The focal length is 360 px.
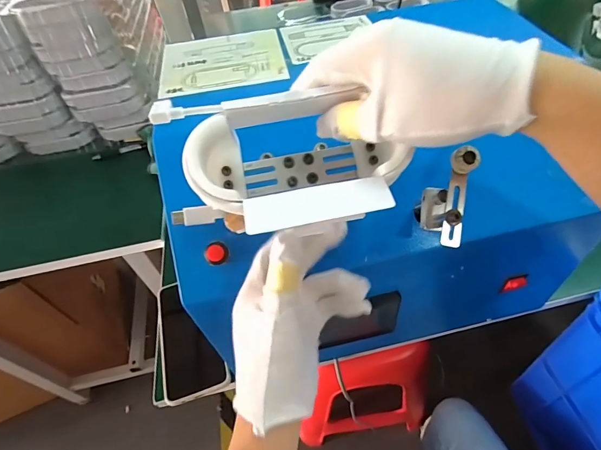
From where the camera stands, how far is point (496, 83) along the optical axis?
164 millimetres

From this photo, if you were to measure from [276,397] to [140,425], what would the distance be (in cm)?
127.7

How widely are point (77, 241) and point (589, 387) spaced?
0.960m

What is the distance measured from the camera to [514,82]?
6.35 inches

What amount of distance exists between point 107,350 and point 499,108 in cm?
134.7

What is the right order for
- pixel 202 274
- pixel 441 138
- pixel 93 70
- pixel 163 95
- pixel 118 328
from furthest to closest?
pixel 118 328, pixel 93 70, pixel 163 95, pixel 202 274, pixel 441 138

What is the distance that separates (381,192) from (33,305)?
1046 millimetres

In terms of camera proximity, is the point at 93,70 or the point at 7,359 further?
the point at 7,359

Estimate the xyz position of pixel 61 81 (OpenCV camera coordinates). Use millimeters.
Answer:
(-439, -266, 703)

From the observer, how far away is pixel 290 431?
0.252 meters

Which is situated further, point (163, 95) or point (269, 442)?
point (163, 95)

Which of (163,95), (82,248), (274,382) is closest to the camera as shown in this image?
(274,382)

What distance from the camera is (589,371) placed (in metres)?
0.507

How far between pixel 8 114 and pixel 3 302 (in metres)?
0.449

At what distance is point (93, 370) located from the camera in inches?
46.46

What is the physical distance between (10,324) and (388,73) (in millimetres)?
1119

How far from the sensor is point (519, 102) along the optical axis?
0.537 ft

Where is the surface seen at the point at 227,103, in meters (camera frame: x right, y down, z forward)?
(-0.042, -0.071, 0.215)

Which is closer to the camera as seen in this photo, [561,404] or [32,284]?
[561,404]

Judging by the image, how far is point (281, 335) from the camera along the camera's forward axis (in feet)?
0.750

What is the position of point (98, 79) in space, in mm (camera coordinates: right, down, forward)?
(-371, -270, 698)

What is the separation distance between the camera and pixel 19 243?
745 mm

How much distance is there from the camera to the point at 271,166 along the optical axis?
0.895 feet
